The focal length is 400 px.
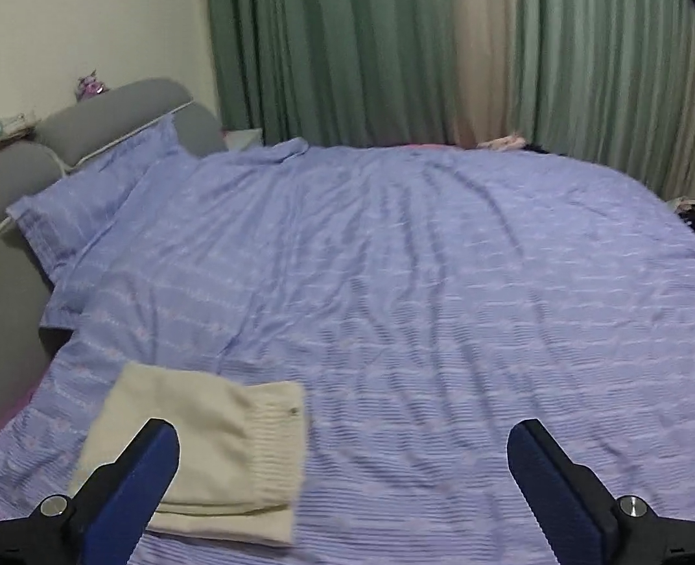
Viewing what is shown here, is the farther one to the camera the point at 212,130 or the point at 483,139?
the point at 483,139

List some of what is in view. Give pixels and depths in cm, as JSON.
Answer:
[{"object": "blue striped bedcover", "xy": [445, 290], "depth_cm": 75.0}, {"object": "blue pillow", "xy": [89, 200], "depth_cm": 79.7}]

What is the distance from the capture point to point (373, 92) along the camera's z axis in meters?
2.197

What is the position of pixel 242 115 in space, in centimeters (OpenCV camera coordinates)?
(-64.9, -105.2, 229.8)

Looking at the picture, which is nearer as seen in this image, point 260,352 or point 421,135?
point 260,352

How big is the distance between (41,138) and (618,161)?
3.029m

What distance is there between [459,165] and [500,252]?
2.055 feet

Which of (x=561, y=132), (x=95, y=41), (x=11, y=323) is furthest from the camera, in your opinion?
(x=561, y=132)

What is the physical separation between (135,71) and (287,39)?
35.40 inches

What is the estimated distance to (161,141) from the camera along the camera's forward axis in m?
1.119

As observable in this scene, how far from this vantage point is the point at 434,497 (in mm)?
440

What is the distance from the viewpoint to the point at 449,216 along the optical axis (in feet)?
3.304

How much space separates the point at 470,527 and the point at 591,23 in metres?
2.602

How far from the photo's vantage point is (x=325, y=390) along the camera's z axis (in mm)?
593

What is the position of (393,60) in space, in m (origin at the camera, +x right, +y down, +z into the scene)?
(0.264, -1.288, 2.046)

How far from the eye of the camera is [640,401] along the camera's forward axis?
50.6 cm

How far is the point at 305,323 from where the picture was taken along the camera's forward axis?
2.290 ft

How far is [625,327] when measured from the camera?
25.48 inches
